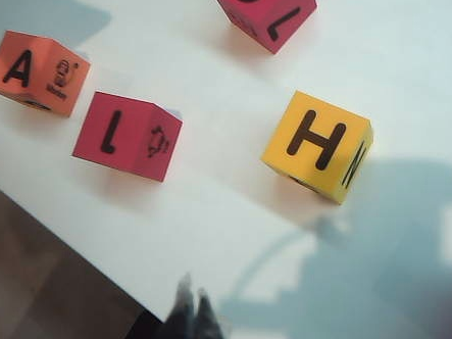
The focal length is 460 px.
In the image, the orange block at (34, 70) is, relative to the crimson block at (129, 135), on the left.
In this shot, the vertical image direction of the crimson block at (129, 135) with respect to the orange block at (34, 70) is down.
